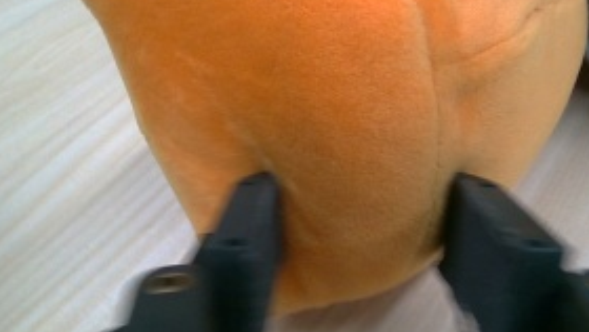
The camera sees the spot at pixel (228, 154) at a depth of 0.095 metres.
The spot at pixel (57, 301) appears at a camera distance of 0.162 metres.
The depth gap between the spot at pixel (205, 129) and the farther spot at pixel (106, 87) is 0.141 metres.
